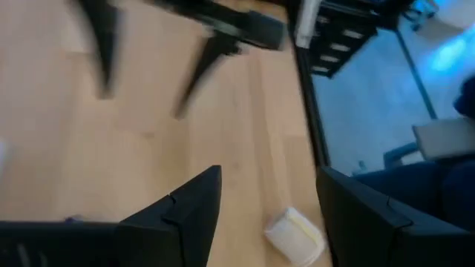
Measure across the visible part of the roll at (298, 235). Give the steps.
Physical size ≈ 5.3 cm
Edge pixels: (282, 253), (311, 222)
Apparent size = sqrt((311 - 282)^2 + (253 - 222)^2) = 42 px
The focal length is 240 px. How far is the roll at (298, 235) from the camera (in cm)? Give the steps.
Depth = focal length * physical size / apparent size = 240 * 5.3 / 42 = 30.3 cm
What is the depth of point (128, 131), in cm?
30.9
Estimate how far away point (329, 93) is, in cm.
161.7
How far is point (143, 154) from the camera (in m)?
0.303
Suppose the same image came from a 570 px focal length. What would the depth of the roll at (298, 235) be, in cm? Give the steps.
Depth = focal length * physical size / apparent size = 570 * 5.3 / 42 = 71.9 cm
